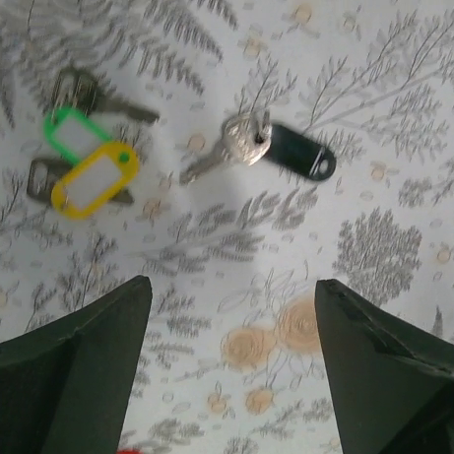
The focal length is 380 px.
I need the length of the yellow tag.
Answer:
1.9 inches
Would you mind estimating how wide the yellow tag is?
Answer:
0.9 inches
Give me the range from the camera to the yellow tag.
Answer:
7.7 inches
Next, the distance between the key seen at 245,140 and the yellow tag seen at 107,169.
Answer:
2.9 inches
